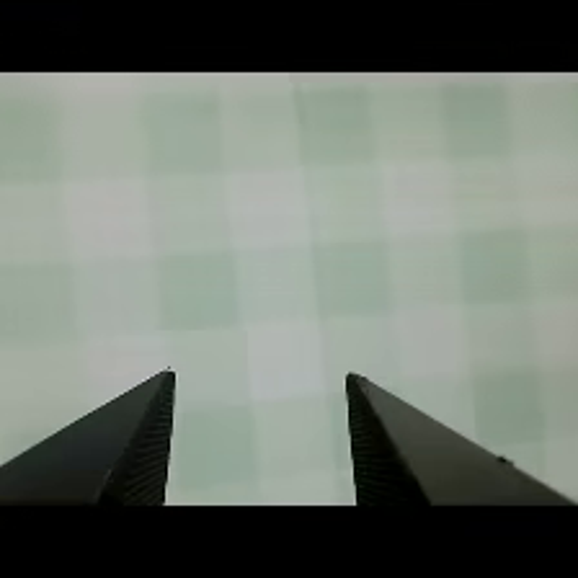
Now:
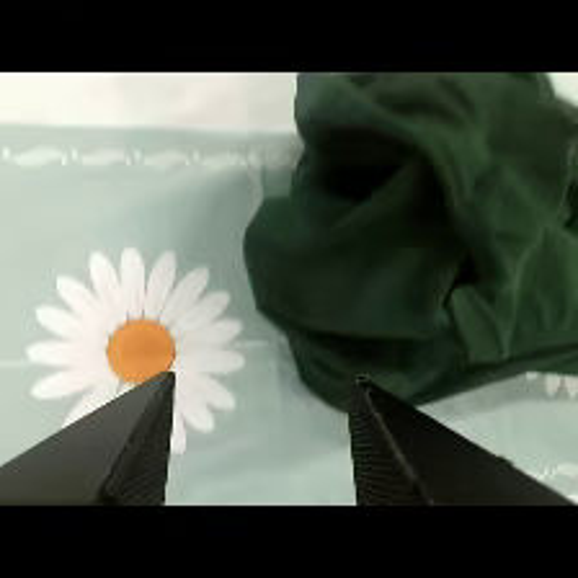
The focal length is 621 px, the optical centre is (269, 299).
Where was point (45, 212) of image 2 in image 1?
out of view
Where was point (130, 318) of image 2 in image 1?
out of view
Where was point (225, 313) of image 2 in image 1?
out of view
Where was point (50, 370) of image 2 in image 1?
out of view
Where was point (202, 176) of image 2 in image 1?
out of view
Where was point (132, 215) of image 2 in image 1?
out of view
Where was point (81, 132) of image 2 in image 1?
out of view
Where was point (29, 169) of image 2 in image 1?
out of view
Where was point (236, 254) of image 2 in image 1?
out of view
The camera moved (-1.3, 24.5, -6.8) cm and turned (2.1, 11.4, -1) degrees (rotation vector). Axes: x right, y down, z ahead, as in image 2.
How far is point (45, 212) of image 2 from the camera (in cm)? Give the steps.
Same point in image 1: out of view, so can't triangulate
Estimated depth ≈ 33.5 cm
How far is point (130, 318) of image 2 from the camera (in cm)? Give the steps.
Same point in image 1: out of view, so can't triangulate
Estimated depth ≈ 34.7 cm
